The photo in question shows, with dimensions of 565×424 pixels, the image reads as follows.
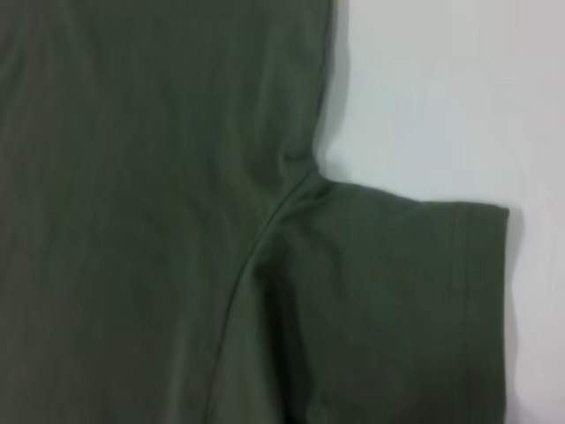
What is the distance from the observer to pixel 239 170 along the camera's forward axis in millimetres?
276

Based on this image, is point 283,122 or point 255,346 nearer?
point 255,346

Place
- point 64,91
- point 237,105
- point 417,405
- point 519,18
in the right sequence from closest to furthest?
point 417,405, point 519,18, point 237,105, point 64,91

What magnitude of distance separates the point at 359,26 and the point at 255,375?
18.6cm

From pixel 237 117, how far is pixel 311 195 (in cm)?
7.1

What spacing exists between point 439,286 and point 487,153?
6.3cm

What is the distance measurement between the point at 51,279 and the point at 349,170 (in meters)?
0.175

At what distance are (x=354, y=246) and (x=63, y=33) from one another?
27.2 cm

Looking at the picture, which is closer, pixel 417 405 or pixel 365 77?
pixel 417 405

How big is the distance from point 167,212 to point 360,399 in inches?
5.45

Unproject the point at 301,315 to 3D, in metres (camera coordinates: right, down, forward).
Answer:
(0.006, 0.045, 0.236)

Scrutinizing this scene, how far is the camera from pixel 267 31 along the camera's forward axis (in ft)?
1.007

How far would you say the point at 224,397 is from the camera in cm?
23.5

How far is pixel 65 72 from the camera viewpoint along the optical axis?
36.0 cm

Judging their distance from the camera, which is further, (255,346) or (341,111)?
(341,111)

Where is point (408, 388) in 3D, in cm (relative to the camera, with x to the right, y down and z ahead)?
(4.7, 6.8, 21.0)

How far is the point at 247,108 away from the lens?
29.1 centimetres

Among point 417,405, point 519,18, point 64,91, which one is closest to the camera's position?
point 417,405

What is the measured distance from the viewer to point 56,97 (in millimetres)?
355

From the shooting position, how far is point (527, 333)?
203mm

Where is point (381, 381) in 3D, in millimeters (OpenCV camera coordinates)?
(38, 67, 215)

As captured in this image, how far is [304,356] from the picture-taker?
0.230 m

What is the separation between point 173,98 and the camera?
0.315 metres
